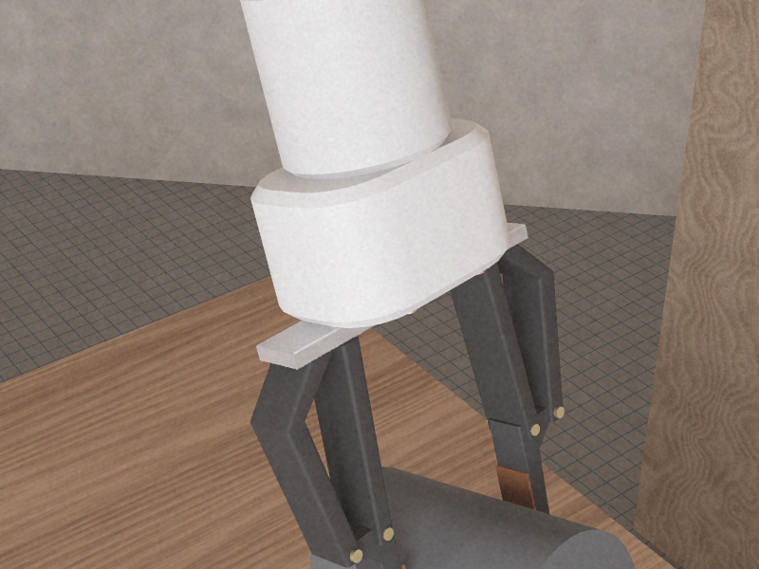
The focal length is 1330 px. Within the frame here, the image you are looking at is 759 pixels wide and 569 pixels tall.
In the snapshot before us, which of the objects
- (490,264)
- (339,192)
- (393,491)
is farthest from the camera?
(393,491)

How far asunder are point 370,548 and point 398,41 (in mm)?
173

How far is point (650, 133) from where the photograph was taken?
2.852 metres

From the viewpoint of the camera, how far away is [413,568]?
485mm

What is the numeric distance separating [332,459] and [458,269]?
0.081 metres

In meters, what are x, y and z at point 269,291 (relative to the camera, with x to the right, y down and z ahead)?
(-0.110, 0.007, 1.338)

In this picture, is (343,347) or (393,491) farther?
(393,491)

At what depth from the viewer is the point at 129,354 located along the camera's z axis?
125.4cm

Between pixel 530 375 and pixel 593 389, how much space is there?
6.452ft

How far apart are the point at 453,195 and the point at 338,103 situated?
51mm

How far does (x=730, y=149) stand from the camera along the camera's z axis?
5.564 feet

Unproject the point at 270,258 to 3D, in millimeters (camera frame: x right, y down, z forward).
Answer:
(-36, -9, 444)

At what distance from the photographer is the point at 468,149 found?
0.441m

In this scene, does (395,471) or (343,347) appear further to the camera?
(395,471)

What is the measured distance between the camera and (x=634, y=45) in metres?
2.747

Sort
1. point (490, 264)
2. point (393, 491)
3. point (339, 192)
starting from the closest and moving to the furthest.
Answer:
1. point (339, 192)
2. point (490, 264)
3. point (393, 491)

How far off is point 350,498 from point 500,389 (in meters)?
0.078

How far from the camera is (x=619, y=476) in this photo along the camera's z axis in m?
2.255

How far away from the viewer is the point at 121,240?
2.887 metres

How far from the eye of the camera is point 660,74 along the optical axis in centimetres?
277.4

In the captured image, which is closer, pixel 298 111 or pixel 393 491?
pixel 298 111

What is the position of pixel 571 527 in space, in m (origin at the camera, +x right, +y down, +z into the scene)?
(0.068, 0.086, 0.469)

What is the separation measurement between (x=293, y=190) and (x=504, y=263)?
0.336 ft
